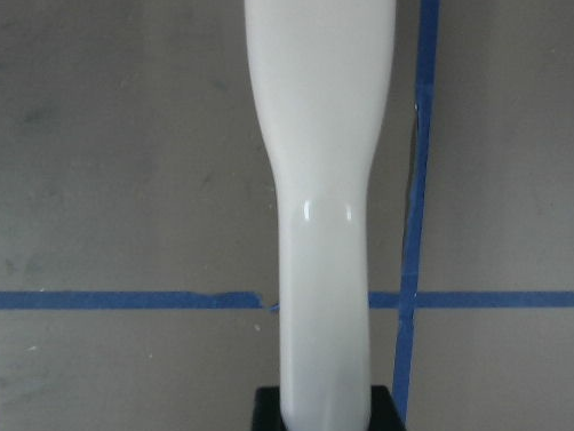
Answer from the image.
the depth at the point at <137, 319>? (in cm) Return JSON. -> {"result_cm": 28.8}
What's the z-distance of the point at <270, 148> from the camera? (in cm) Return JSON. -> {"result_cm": 14.4}
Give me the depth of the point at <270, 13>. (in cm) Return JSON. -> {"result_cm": 13.6}
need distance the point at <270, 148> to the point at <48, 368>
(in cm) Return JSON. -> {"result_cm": 21.8}
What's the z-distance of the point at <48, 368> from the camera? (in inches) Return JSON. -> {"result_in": 11.3}
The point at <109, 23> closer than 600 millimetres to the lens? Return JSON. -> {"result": true}
